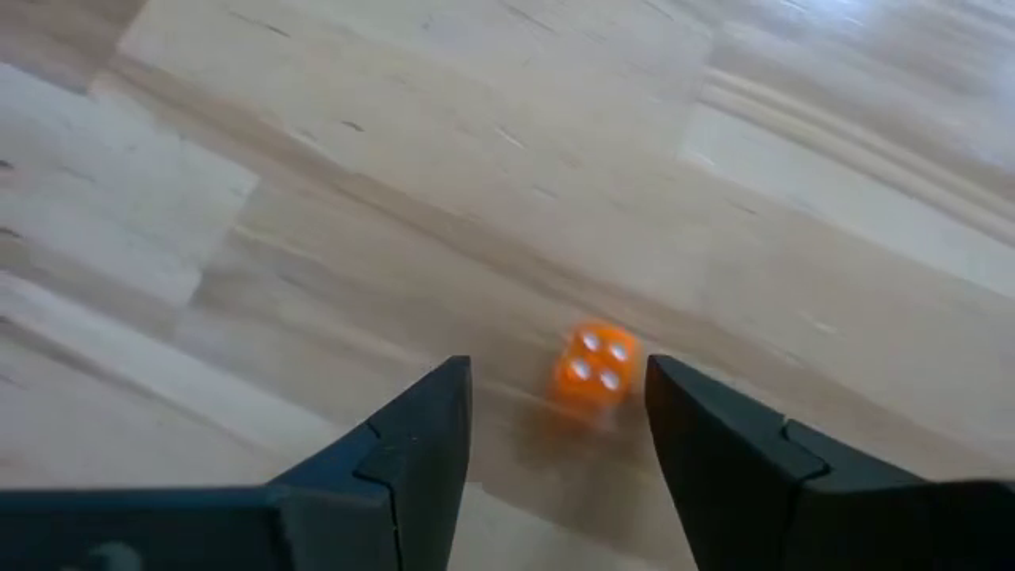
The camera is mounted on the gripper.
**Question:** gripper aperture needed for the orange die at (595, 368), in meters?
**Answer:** 0.018 meters

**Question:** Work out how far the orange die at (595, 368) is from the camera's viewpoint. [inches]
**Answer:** 4.4 inches

